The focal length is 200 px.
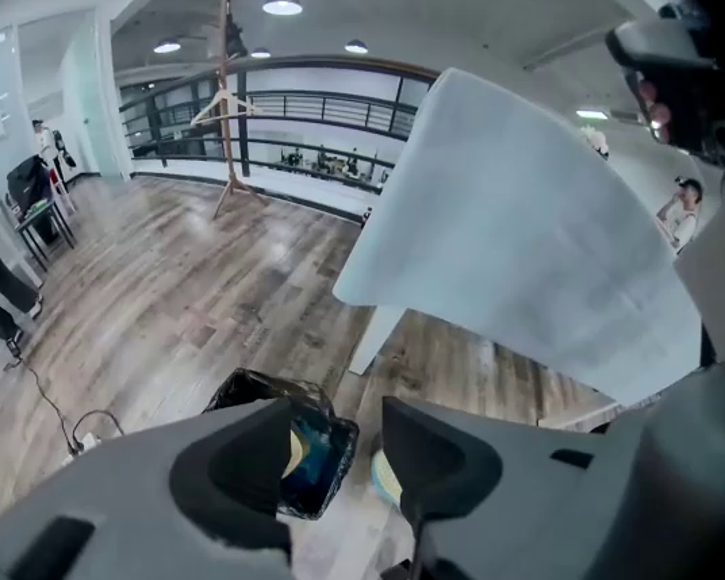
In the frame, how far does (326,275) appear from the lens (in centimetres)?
98.0

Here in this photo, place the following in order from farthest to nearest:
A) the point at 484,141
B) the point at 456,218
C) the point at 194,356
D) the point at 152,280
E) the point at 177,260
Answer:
the point at 177,260
the point at 152,280
the point at 194,356
the point at 456,218
the point at 484,141

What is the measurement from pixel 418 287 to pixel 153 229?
1637 mm

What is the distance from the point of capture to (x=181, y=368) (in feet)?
1.699

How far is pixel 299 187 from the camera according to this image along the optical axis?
56.91 inches

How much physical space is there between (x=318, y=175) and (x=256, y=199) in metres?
0.506

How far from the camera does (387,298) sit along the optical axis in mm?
325

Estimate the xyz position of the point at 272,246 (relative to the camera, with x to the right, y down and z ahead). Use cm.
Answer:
(-48.4, -24.1, 103.4)

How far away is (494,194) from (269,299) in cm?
82.5

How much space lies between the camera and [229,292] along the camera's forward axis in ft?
2.544

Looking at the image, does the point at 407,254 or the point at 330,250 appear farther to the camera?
the point at 330,250

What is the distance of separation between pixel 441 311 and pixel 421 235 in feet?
0.456

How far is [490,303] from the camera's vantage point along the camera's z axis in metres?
0.292

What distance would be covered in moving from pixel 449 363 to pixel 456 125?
2.730 feet

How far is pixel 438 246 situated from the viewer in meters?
0.253

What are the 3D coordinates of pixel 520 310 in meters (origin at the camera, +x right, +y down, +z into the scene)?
(0.247, 0.029, 0.284)

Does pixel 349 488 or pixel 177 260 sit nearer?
pixel 349 488

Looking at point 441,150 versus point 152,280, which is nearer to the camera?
point 441,150

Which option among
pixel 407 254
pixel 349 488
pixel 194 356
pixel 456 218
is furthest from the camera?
pixel 194 356

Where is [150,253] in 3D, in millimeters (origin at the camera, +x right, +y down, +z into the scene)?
(-1186, -228, 798)

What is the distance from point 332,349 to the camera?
728mm

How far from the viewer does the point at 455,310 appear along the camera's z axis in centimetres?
31.8

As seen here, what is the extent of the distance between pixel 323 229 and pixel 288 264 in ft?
1.294
